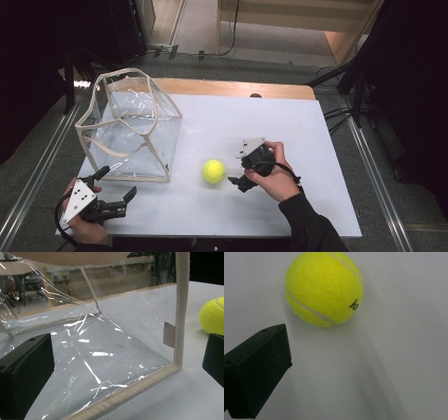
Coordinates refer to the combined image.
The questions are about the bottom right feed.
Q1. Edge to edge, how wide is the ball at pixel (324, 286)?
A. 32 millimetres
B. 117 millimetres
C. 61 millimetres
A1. C.

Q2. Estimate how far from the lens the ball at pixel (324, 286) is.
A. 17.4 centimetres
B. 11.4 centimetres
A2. B.

